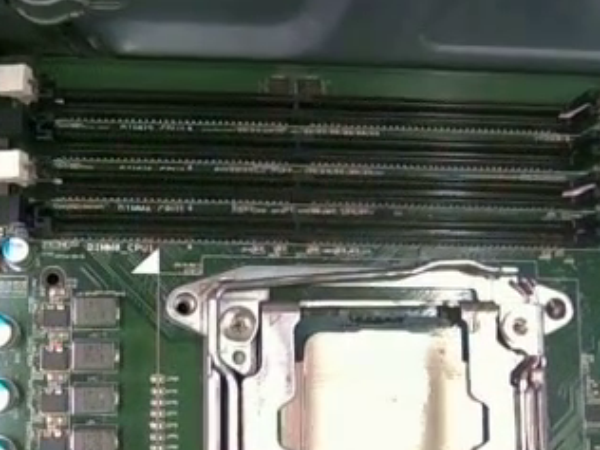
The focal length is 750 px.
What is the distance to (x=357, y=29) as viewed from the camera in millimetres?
192

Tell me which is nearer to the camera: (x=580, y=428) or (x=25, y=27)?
(x=25, y=27)

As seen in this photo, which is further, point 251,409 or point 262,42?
point 262,42

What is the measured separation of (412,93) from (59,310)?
0.351ft

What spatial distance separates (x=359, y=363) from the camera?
0.18 m

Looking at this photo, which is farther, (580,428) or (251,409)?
(580,428)

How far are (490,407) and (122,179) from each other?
0.11m

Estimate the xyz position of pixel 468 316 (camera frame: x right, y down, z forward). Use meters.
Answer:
(0.041, 0.023, 0.192)

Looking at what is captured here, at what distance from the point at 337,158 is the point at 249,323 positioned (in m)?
0.05

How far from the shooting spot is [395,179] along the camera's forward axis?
0.20 m

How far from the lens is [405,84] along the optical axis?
0.21 m

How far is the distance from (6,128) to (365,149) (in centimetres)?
8.9

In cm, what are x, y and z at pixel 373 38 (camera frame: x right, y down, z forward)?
(1.7, -4.6, 19.7)

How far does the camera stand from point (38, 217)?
16.7 cm

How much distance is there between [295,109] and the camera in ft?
0.65

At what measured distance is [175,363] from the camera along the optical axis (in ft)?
0.59

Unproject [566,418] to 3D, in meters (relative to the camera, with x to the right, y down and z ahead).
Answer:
(0.068, 0.050, 0.199)

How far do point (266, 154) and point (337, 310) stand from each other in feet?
0.14

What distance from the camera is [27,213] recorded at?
0.17 meters

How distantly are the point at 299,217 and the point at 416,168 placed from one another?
34 mm

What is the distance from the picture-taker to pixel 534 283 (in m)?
0.20
